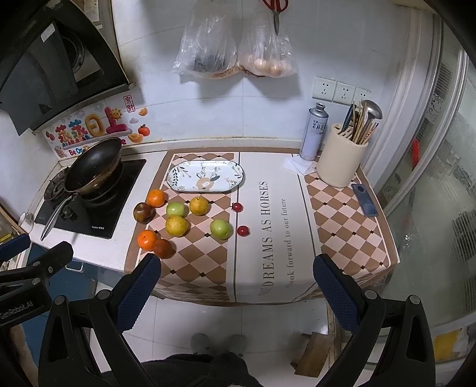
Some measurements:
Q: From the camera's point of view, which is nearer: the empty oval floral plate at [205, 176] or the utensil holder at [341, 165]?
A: the utensil holder
